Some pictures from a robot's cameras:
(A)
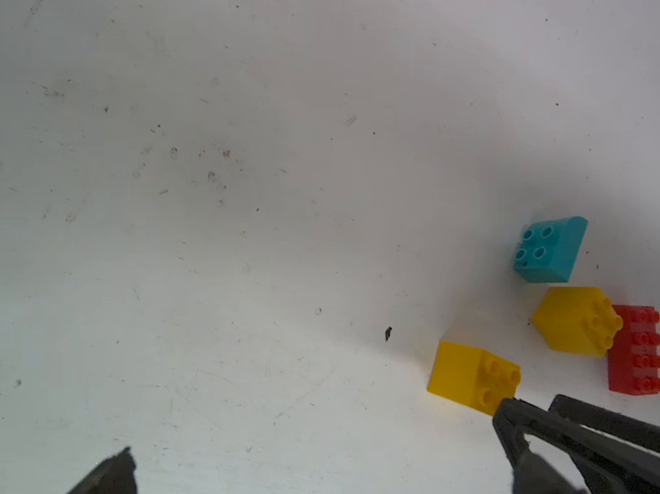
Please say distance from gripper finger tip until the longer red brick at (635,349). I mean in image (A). roughly 34.2 cm
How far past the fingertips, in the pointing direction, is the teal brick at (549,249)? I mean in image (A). roughly 20.0 cm
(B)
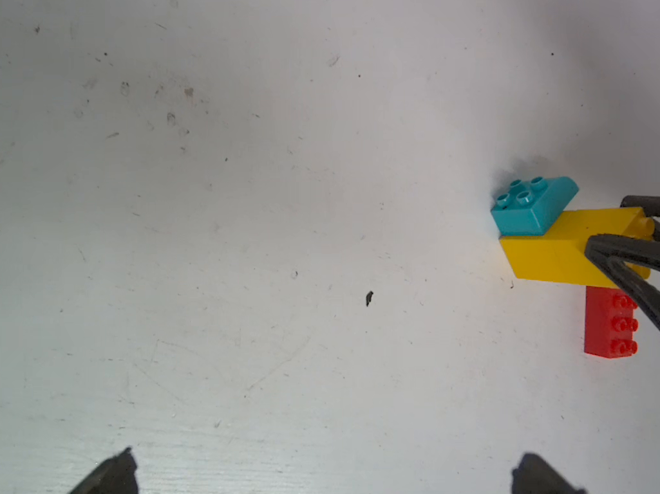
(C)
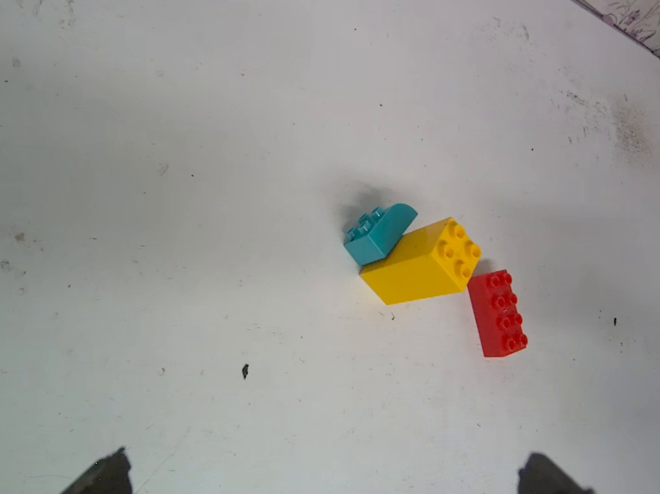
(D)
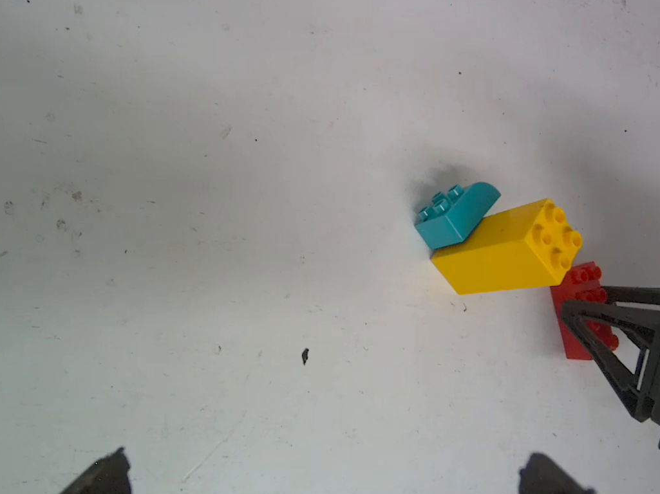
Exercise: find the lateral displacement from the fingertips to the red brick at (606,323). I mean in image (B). 21.7 cm right
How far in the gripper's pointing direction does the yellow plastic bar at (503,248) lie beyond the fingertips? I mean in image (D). roughly 14.5 cm
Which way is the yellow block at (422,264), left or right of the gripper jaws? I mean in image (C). right
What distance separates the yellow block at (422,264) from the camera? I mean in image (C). roughly 26.8 cm
